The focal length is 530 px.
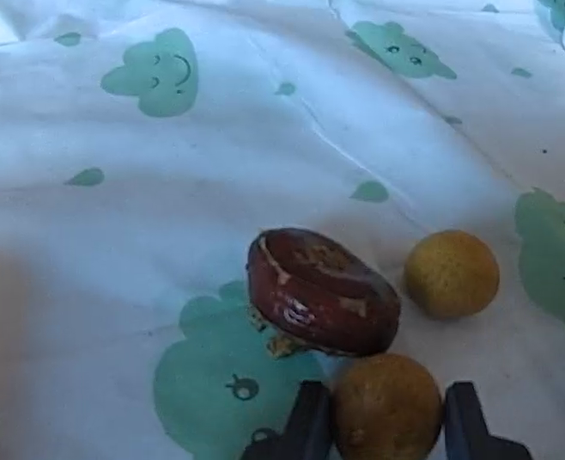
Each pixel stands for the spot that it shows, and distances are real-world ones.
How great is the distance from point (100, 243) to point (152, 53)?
0.118m

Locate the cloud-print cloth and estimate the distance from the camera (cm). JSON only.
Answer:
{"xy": [232, 5], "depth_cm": 27.1}

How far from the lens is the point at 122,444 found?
0.379 feet

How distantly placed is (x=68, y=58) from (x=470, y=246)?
0.203 metres

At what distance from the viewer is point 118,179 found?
0.580 ft

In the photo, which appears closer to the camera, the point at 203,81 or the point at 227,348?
the point at 227,348

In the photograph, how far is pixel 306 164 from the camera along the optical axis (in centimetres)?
19.0

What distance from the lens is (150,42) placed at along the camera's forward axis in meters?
0.242

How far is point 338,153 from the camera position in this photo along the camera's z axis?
19.6 cm

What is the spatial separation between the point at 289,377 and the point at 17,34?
0.754 feet

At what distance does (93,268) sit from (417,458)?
0.343 feet

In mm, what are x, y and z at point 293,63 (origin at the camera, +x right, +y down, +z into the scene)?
(3, -74, 227)

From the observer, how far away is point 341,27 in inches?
10.79

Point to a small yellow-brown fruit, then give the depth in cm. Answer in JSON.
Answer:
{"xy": [388, 426], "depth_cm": 10.3}

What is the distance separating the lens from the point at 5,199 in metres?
0.165

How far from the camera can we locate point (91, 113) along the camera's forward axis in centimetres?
20.2

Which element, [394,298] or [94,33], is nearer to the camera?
[394,298]

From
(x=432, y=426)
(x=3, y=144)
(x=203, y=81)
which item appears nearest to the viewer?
(x=432, y=426)

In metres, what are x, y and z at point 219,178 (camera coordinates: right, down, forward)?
(-0.022, -0.018, 0.181)
